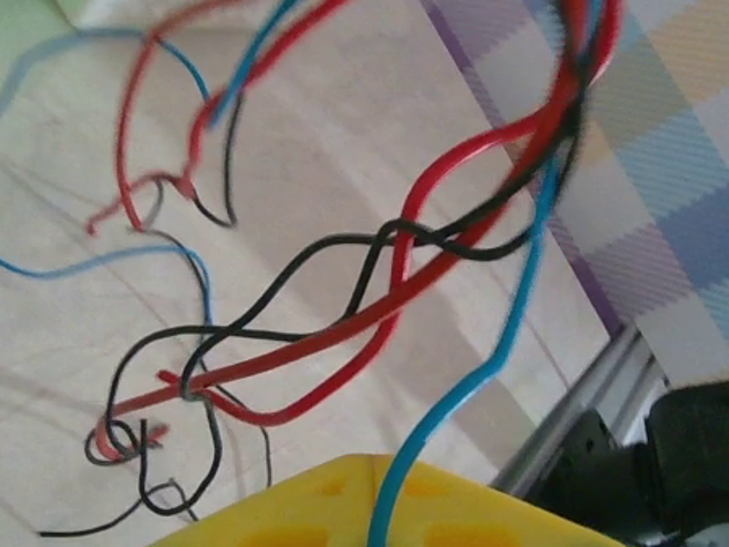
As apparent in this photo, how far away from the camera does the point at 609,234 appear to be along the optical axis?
2.335ft

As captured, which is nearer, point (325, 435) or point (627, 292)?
point (325, 435)

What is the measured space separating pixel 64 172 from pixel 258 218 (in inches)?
4.33

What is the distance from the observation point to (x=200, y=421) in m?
0.287

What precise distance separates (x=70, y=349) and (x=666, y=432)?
0.339 m

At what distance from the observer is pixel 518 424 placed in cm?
46.5

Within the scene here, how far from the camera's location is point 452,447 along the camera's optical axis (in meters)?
0.401

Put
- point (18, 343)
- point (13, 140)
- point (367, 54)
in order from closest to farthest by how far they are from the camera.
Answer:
1. point (18, 343)
2. point (13, 140)
3. point (367, 54)

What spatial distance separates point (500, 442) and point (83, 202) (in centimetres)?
30.6

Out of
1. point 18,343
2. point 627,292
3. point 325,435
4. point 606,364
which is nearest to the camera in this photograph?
point 18,343

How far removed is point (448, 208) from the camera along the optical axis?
1.739 ft

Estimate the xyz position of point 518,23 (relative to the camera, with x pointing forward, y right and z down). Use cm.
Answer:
(71.0, 17.5, -28.4)

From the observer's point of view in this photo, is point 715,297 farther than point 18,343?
Yes

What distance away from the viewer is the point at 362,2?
1.918 ft

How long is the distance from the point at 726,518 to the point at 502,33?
0.555 m

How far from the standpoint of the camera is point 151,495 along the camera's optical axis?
25.7 centimetres

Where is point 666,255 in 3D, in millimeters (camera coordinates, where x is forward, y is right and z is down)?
(685, 327, -20)

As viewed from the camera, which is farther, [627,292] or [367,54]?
[627,292]

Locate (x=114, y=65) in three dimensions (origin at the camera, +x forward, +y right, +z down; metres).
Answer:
(0.338, -0.134, -0.112)

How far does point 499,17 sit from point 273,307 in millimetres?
529

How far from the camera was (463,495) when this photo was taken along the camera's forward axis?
0.077 m

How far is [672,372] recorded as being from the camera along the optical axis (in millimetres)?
711

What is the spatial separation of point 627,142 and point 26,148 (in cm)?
59.4
